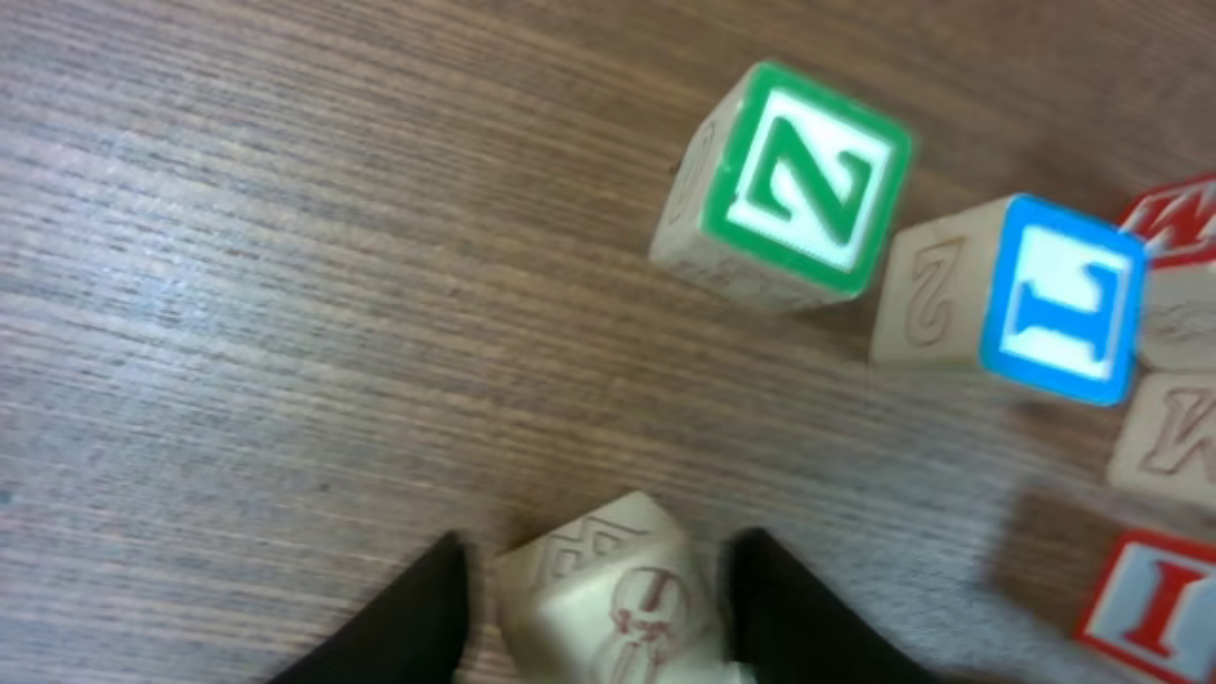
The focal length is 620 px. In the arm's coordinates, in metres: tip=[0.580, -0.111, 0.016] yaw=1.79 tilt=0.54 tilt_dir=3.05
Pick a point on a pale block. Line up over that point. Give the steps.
Pale block: pixel (1163, 464)
Going straight down, the gripper lands at: (604, 561)
Gap right in the image ≈ 0.123 m
Gap up in the image ≈ 0.011 m
Image right, in the arm's axes = (cos(yaw), sin(yaw)) = (cos(1.79), sin(1.79)) = (-0.217, 0.976)
Image up, in the arm's axes = (-sin(yaw), cos(yaw)) = (-0.976, -0.217)
Move = gap right × image right + gap up × image up = 0.123 × (-0.217, 0.976) + 0.011 × (-0.976, -0.217) = (-0.037, 0.118) m
Target = tip + move = (0.580, -0.111) + (-0.037, 0.118) = (0.543, 0.007) m
Length of the move = √((-0.037)² + 0.118²) = 0.124 m
Lined up already (within 0.02 m)? 0.124 ≥ 0.02, so no
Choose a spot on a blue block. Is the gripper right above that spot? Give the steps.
Blue block: pixel (1061, 322)
Going straight down, the gripper lands at: (604, 561)
Gap right in the image ≈ 0.077 m
Gap up in the image ≈ 0.039 m
Image right, in the arm's axes = (cos(yaw), sin(yaw)) = (cos(1.79), sin(1.79)) = (-0.217, 0.976)
Image up, in the arm's axes = (-sin(yaw), cos(yaw)) = (-0.976, -0.217)
Move = gap right × image right + gap up × image up = 0.077 × (-0.217, 0.976) + 0.039 × (-0.976, -0.217) = (-0.055, 0.067) m
Target = tip + move = (0.580, -0.111) + (-0.055, 0.067) = (0.525, -0.044) m
Length of the move = √((-0.055)² + 0.067²) = 0.087 m
Lined up (within 0.02 m)? 0.087 ≥ 0.02, so no
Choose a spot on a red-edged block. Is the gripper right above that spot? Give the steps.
Red-edged block: pixel (1150, 618)
Going straight down, the gripper lands at: (604, 561)
Gap right in the image ≈ 0.116 m
Gap up in the image ≈ -0.020 m
Image right, in the arm's axes = (cos(yaw), sin(yaw)) = (cos(1.79), sin(1.79)) = (-0.217, 0.976)
Image up, in the arm's axes = (-sin(yaw), cos(yaw)) = (-0.976, -0.217)
Move = gap right × image right + gap up × image up = 0.116 × (-0.217, 0.976) + (-0.020) × (-0.976, -0.217) = (-0.006, 0.118) m
Target = tip + move = (0.580, -0.111) + (-0.006, 0.118) = (0.574, 0.007) m
Length of the move = √((-0.006)² + 0.118²) = 0.118 m
Lined up (within 0.02 m)? 0.118 ≥ 0.02, so no
